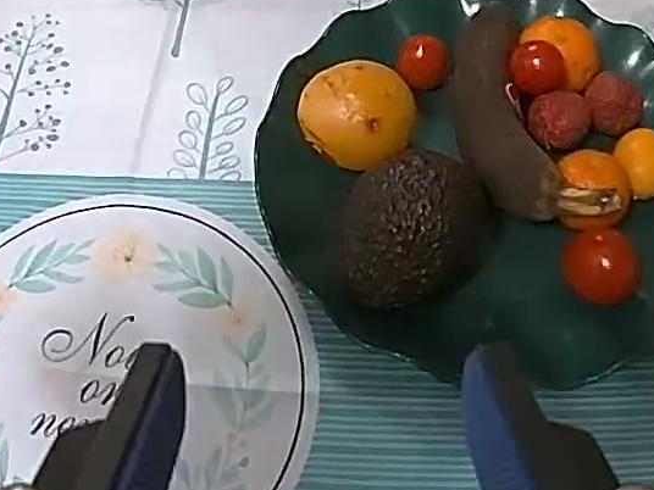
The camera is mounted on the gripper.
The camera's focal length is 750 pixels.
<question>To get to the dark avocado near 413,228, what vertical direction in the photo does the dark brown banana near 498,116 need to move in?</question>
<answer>Down</answer>
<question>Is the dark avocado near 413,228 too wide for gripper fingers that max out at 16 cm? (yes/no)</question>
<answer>No</answer>
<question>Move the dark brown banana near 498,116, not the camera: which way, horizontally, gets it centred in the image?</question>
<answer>Left</answer>
